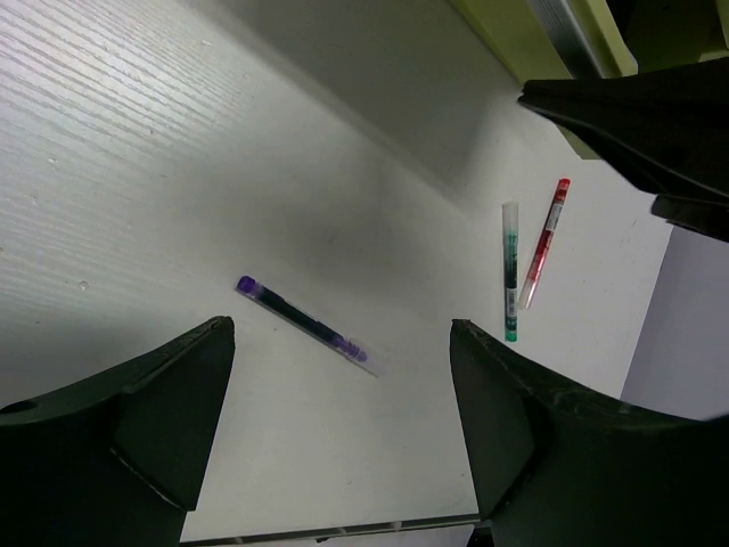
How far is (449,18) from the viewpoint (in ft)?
1.050

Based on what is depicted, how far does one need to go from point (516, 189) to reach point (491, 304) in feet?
0.360

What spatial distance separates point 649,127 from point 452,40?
0.201 meters

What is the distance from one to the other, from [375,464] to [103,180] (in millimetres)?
282

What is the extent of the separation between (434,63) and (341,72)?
86mm

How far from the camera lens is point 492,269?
41.3 cm

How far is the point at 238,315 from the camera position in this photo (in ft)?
0.846

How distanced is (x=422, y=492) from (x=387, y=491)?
0.050m

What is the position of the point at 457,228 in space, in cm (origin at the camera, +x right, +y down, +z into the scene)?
(8.4, -4.1, 37.0)

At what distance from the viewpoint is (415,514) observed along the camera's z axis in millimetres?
408

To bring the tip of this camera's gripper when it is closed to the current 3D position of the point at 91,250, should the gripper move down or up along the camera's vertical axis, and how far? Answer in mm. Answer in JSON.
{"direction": "up", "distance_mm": 30}

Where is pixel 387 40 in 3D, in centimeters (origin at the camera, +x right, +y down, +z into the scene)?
(2.1, -15.4, 28.9)

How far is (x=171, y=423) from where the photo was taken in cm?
10.1

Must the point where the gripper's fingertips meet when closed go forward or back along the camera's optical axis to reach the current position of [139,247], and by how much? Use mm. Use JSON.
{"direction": "forward", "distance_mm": 68}

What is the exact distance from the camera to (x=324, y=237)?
28.6cm

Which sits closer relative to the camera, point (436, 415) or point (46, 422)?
point (46, 422)

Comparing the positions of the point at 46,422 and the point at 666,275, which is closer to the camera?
the point at 46,422

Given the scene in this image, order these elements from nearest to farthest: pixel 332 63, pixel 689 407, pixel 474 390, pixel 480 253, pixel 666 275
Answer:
1. pixel 474 390
2. pixel 332 63
3. pixel 480 253
4. pixel 689 407
5. pixel 666 275

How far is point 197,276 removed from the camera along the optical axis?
23.9cm

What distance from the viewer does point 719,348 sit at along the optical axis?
67.8 centimetres

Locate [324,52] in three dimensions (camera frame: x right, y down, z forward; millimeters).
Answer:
(-19, -132, 262)

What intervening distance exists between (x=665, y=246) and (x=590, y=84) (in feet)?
2.199

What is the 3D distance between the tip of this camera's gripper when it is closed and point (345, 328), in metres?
0.164

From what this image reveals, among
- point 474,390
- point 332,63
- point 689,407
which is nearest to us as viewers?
point 474,390

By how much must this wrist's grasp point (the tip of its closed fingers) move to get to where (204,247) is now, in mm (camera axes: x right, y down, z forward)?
(-75, -33, 89)

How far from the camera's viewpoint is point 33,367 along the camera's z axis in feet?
0.650

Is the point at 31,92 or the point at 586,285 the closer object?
the point at 31,92
